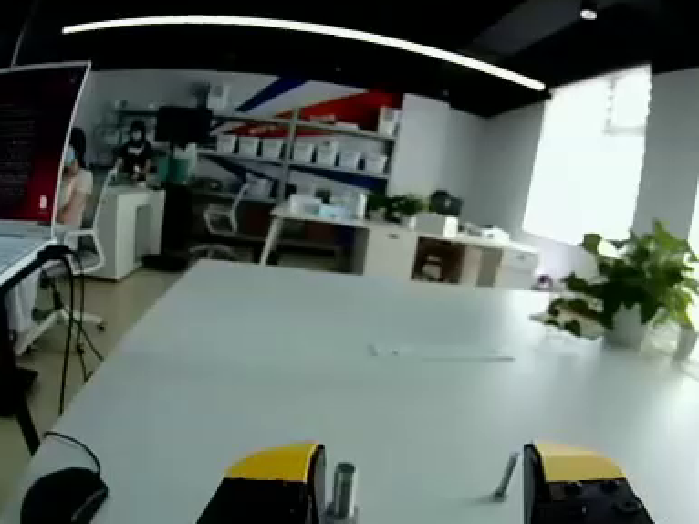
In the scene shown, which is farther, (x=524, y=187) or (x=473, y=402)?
(x=524, y=187)

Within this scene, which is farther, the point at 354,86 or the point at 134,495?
the point at 354,86

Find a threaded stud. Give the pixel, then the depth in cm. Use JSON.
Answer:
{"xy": [508, 477], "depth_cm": 32.0}

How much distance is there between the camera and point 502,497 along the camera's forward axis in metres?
0.325

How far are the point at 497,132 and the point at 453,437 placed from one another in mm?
5765

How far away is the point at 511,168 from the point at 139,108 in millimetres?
5635

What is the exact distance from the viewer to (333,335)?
2.418 ft

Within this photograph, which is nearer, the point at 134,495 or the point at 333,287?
the point at 134,495

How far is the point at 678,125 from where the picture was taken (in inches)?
81.54

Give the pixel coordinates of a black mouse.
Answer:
(62,508)

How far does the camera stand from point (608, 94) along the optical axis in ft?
10.013

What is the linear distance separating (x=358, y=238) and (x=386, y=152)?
8.404 feet

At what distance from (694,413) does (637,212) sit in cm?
275.5

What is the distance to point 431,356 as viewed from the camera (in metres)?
0.687

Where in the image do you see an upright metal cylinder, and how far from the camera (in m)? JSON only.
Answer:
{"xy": [342, 490], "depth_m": 0.278}

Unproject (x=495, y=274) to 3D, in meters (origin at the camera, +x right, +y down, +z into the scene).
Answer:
(1.384, 0.118, 3.491)

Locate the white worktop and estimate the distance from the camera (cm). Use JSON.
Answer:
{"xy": [409, 378], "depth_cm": 59.4}

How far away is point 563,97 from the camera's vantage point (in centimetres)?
383.5

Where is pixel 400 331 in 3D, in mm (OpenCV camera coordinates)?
(107, 147, 803)

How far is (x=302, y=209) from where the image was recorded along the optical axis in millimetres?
3300

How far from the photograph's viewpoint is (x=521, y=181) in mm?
4553
